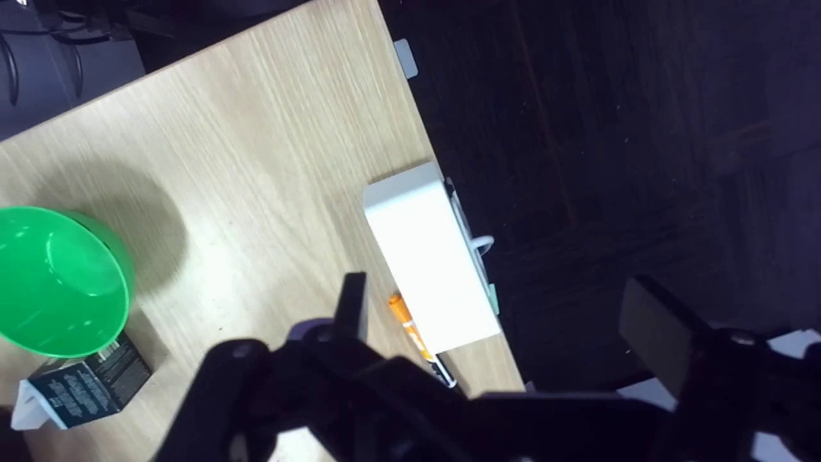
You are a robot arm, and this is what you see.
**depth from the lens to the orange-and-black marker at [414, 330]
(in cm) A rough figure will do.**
about 51 centimetres

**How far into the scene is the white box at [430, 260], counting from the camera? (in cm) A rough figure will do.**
about 44 centimetres

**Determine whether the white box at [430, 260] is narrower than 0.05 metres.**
no

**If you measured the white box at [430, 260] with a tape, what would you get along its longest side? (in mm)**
about 178 millimetres

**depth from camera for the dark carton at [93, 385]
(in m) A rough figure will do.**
about 0.48 metres

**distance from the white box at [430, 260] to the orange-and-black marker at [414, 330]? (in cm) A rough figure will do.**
about 11 centimetres

